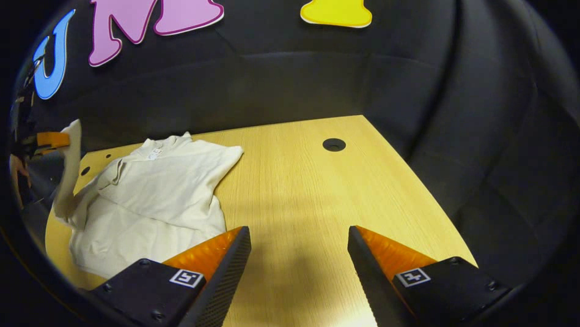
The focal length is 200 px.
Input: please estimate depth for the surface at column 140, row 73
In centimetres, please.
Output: 31.7 centimetres.
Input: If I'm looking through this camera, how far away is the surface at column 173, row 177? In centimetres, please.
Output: 37.3 centimetres.
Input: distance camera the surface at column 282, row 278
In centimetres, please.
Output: 22.9 centimetres.
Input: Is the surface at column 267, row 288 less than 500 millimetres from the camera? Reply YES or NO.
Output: YES.
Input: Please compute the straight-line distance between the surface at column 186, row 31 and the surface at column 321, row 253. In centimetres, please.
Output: 51.6 centimetres.
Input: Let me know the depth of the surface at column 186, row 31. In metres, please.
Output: 0.268 metres.
